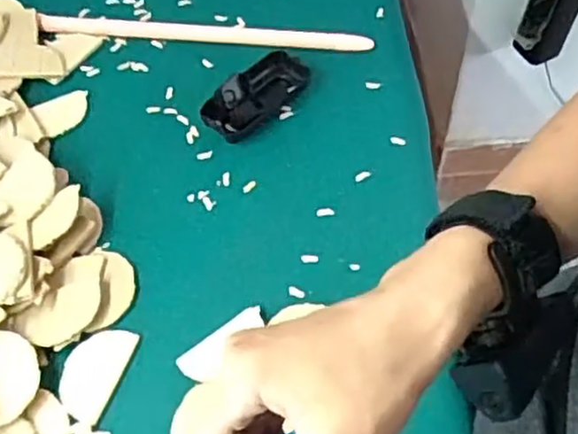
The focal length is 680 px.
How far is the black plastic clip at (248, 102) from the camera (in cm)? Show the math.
Endpoints: (209, 127), (303, 64)
Real size ≈ 10.9 cm
Size in the image = sqrt((303 - 209)^2 + (127 - 64)^2) = 113 px
Distance from the camera = focal length * real size / size in the image = 680 * 10.9 / 113 = 65.6 cm
